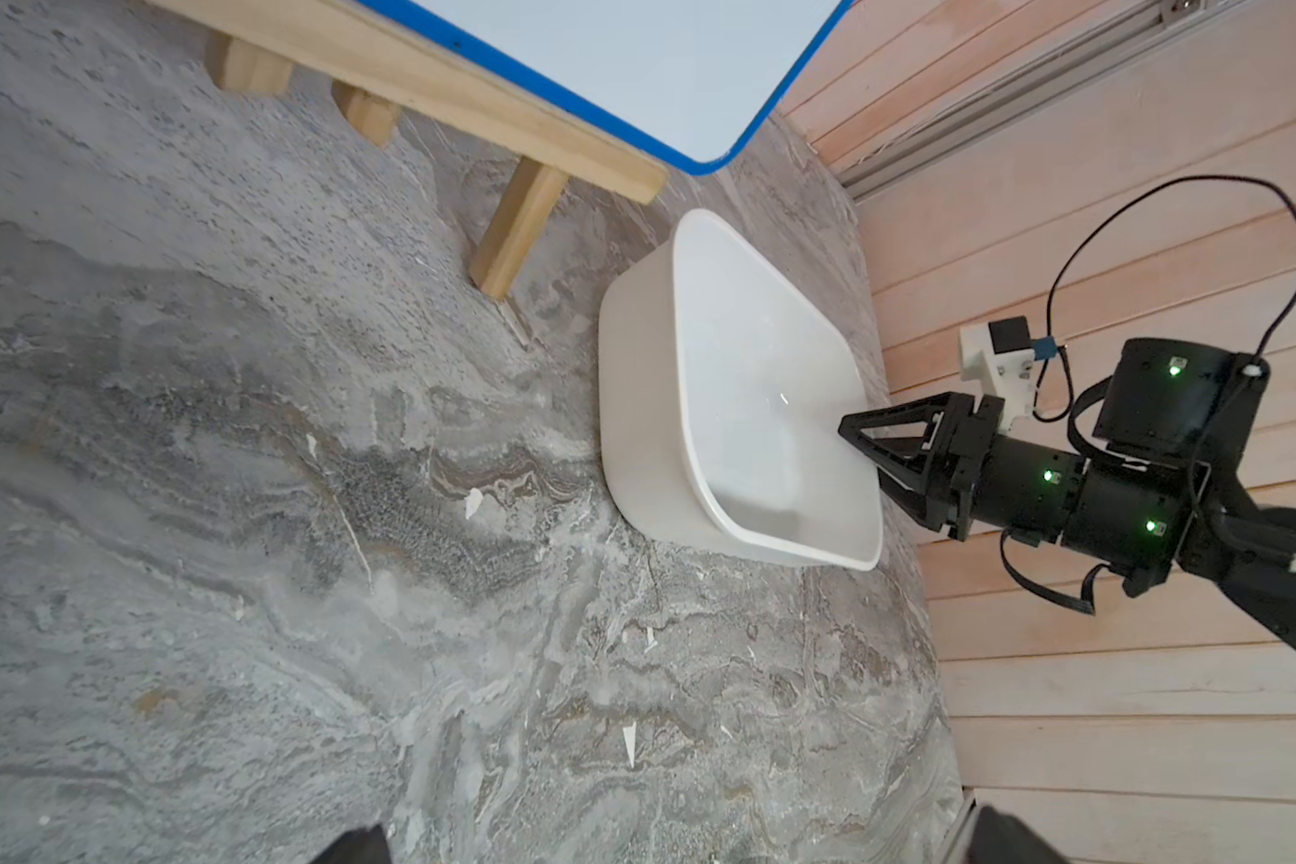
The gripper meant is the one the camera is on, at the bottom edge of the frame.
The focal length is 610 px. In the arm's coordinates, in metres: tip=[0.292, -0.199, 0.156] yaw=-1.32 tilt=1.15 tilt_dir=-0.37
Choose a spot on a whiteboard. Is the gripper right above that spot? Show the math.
Whiteboard: at (667, 38)
Where the gripper would land: (294, 804)
Offset right in the image ≈ 0.016 m
Offset up in the image ≈ 0.208 m
Image right, in the arm's axes = (cos(yaw), sin(yaw)) = (cos(-1.32), sin(-1.32)) = (0.248, -0.969)
Image up, in the arm's axes = (-sin(yaw), cos(yaw)) = (0.969, 0.248)
Move = offset right * image right + offset up * image up = 0.016 * (0.248, -0.969) + 0.208 * (0.969, 0.248) = (0.206, 0.036) m
Target = tip + move = (0.292, -0.199) + (0.206, 0.036) = (0.498, -0.163) m
Length of the move = sqrt(0.206^2 + 0.036^2) = 0.209 m
Lined up (within 0.02 m)? 0.209 >= 0.02, so no
